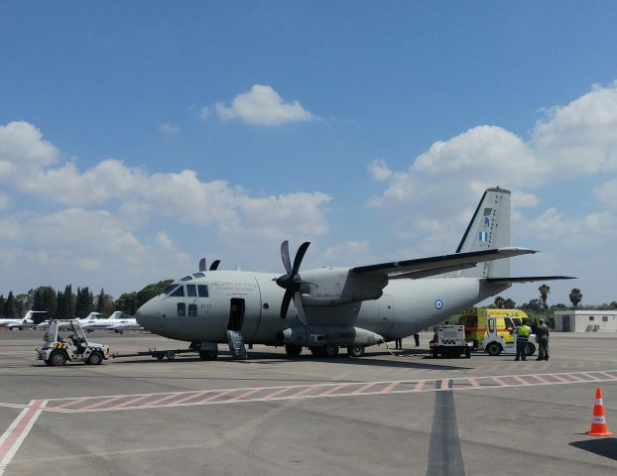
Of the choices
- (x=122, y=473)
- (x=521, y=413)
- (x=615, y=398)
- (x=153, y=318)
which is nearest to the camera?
(x=122, y=473)

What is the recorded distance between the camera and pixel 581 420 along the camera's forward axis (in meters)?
12.0

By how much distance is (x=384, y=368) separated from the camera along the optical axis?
25.3 metres

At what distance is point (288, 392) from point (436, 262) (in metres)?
12.1

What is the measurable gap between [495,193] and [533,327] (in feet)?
27.8

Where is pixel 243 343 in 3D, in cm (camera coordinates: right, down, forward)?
(-309, 502, 2905)

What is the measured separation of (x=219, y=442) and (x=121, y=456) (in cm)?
163

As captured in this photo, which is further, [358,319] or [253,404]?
[358,319]

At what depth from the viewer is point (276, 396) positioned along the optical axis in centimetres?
1589

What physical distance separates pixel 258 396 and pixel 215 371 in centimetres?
753

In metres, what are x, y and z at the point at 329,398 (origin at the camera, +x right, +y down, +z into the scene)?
(0.54, 4.07, 15.54)

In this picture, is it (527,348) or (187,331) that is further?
(527,348)

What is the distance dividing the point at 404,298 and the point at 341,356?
4.83 meters

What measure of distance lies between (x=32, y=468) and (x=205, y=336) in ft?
67.8

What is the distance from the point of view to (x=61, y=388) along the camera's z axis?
17.5m

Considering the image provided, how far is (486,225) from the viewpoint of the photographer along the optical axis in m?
36.6

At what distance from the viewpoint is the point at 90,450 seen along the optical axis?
933 cm

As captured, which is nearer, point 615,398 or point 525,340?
point 615,398

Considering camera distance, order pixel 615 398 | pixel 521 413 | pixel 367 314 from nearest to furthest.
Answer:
pixel 521 413, pixel 615 398, pixel 367 314

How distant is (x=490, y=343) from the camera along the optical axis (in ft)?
113

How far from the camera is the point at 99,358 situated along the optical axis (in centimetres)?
2681

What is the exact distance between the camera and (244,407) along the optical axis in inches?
549

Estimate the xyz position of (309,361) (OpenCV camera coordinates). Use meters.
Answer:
(0.07, 5.79, 28.66)
